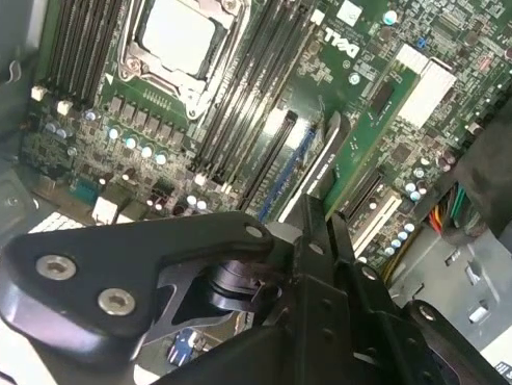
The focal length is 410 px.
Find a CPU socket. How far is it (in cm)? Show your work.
Pixel: (180, 41)
Edges: (127, 16), (229, 62)
Size in pixels = √((229 − 127)² + (62 − 16)²) = 112 px
Physical size ≈ 7.6 cm
Distance = focal length × physical size / size in pixels = 410 × 7.6 / 112 = 27.8 cm
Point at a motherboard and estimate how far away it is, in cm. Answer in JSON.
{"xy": [174, 105], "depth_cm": 31.4}
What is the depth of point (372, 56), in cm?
28.4
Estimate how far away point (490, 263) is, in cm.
25.1
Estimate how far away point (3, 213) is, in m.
0.286
